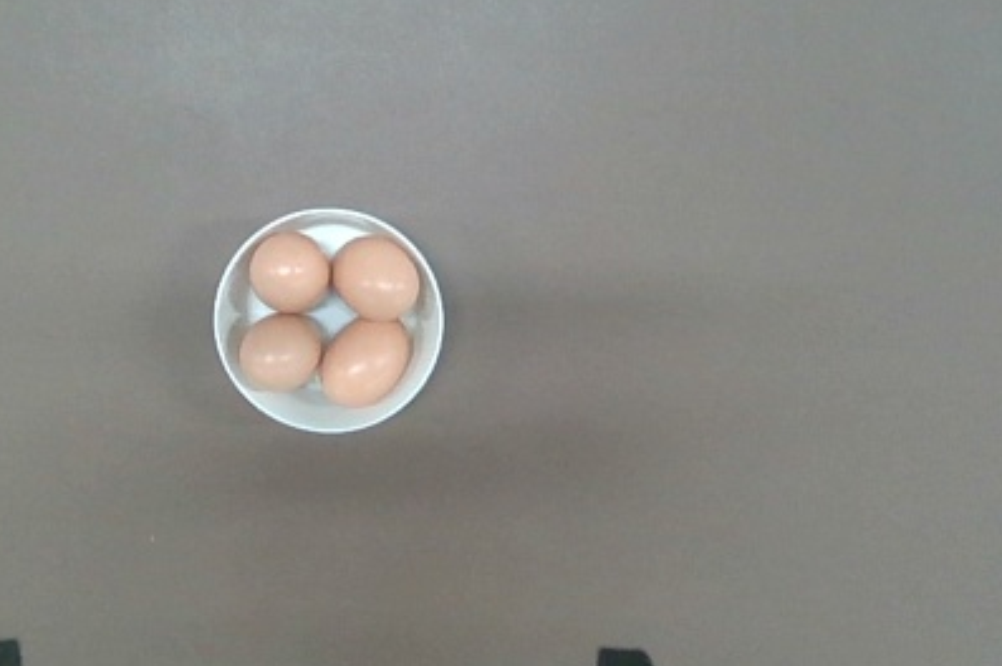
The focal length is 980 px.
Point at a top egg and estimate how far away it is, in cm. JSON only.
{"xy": [288, 273], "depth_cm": 49.9}
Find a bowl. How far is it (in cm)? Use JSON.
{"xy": [306, 407], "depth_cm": 52.7}
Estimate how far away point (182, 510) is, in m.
0.576
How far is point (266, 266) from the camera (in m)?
0.499
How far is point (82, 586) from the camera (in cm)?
58.4
